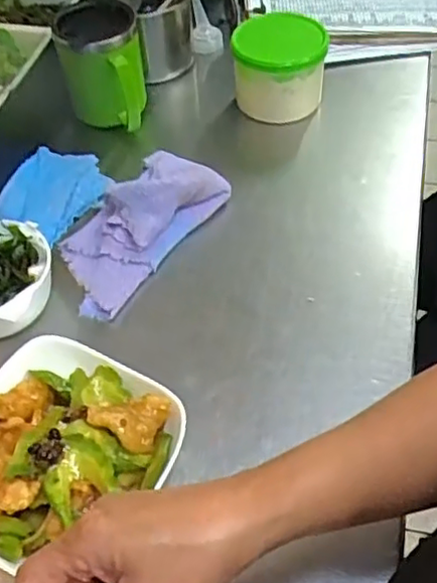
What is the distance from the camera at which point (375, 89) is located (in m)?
0.756

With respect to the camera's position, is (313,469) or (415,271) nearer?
(313,469)

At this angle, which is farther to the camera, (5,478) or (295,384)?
(295,384)

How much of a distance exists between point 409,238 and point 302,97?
20.8cm

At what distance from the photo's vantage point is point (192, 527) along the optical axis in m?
0.307

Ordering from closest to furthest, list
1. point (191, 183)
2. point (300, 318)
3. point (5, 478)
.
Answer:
point (5, 478), point (300, 318), point (191, 183)

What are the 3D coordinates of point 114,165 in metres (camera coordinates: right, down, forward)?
(-0.110, -0.133, 0.700)

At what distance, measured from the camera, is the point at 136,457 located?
17.08 inches

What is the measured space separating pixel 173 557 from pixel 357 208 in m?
0.419

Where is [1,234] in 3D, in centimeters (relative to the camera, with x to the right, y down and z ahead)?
(-18.4, -4.9, 56.1)

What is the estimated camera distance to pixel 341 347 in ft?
1.726

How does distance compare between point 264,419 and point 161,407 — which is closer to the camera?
point 161,407

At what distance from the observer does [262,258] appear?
1.961ft

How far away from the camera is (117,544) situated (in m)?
0.302

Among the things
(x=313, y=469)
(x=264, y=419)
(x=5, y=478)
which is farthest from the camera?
(x=264, y=419)

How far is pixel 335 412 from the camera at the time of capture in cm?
49.2

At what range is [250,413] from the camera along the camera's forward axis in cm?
49.4

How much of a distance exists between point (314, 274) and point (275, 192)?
12.1cm

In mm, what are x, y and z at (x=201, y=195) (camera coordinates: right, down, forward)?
(-15, -89, 613)

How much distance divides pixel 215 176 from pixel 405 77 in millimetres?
289

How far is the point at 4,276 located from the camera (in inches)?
20.89

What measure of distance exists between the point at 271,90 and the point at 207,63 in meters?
0.168

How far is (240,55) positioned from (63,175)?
0.711 ft
